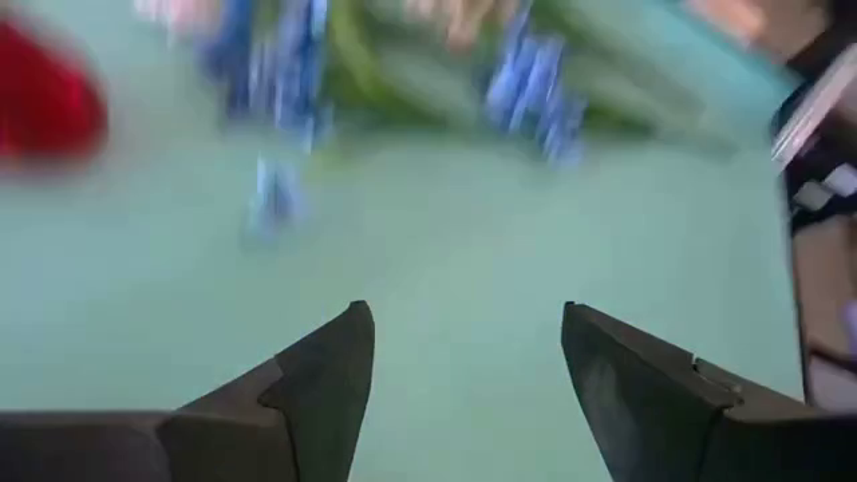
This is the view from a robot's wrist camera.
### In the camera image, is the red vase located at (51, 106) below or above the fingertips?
above

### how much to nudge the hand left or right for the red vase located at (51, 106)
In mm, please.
left 185mm

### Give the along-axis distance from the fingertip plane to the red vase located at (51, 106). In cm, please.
10.9cm

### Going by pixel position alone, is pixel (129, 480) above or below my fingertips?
below

